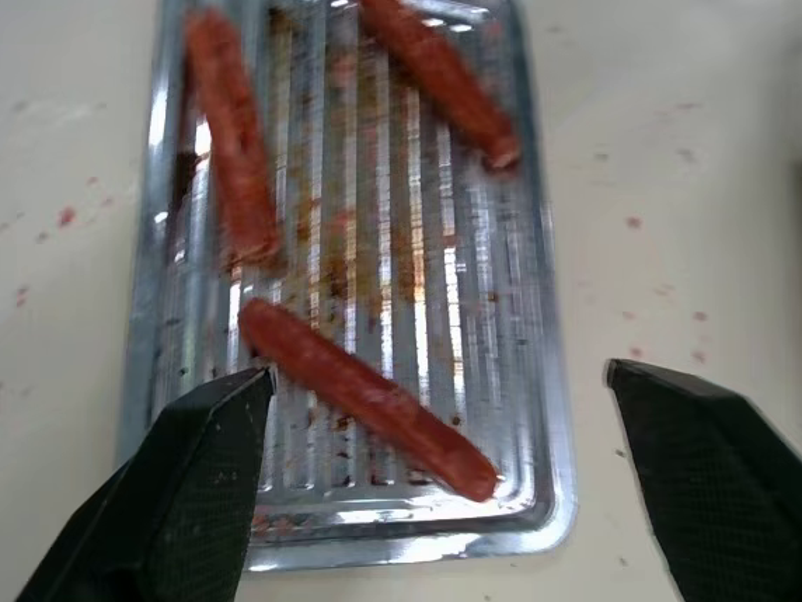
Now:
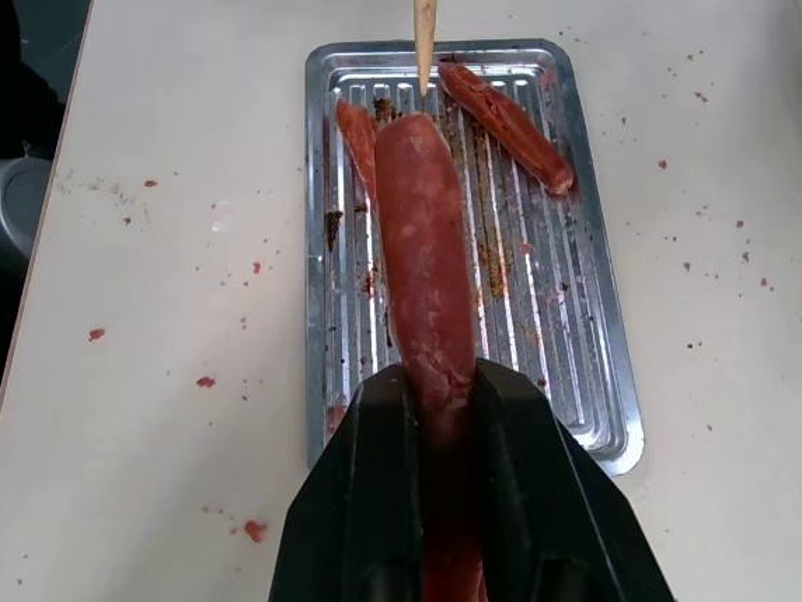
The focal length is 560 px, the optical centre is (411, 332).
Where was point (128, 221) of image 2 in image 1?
out of view
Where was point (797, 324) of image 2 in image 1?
hidden
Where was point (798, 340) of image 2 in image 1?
hidden
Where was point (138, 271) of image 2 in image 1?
out of view
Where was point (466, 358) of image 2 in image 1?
on the gripper
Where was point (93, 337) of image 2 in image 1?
out of view
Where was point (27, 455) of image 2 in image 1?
out of view
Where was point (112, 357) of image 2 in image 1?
out of view
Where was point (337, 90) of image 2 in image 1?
out of view
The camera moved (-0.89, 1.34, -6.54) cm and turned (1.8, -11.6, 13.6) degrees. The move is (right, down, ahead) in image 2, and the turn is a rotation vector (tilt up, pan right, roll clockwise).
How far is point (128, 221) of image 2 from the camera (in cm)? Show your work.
In image 1: out of view, so can't triangulate
Depth by eye: about 26.7 cm
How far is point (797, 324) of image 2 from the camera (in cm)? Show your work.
In image 1: hidden, so can't triangulate
Depth by eye: about 25.2 cm
